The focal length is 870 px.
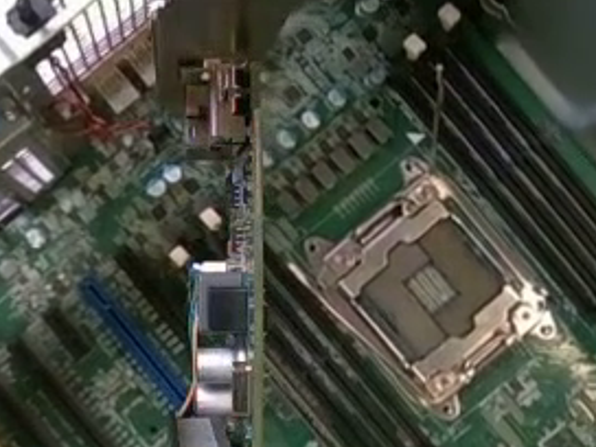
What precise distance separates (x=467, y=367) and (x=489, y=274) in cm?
4.2

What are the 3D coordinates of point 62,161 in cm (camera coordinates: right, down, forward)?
(-9.8, -2.6, 35.3)

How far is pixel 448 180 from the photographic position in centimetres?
40.1

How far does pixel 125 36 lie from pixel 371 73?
4.45 inches

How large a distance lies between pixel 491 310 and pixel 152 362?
150 millimetres

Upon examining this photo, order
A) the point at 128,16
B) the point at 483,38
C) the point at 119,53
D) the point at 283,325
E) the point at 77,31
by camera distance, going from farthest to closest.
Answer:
the point at 483,38 → the point at 283,325 → the point at 119,53 → the point at 128,16 → the point at 77,31

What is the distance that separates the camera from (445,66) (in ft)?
1.324

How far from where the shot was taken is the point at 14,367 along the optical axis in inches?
14.37

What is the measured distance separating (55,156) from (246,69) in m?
0.195

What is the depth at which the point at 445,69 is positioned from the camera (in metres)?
0.403

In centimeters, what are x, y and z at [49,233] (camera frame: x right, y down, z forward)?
(-11.0, 0.4, 37.2)

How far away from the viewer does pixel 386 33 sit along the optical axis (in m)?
0.402

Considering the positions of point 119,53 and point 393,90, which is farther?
point 393,90

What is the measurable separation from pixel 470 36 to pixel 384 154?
0.065m

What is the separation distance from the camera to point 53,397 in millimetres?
365

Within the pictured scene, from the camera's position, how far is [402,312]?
39.2 centimetres

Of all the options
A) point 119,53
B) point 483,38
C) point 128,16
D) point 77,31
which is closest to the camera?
point 77,31

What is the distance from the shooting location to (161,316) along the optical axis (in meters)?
0.376

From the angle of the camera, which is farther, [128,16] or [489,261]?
[489,261]

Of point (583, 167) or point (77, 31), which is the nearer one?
point (77, 31)

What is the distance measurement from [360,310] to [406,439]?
0.061 metres

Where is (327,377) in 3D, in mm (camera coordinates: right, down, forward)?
(12, 68, 386)

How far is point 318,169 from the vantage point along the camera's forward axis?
15.17 inches
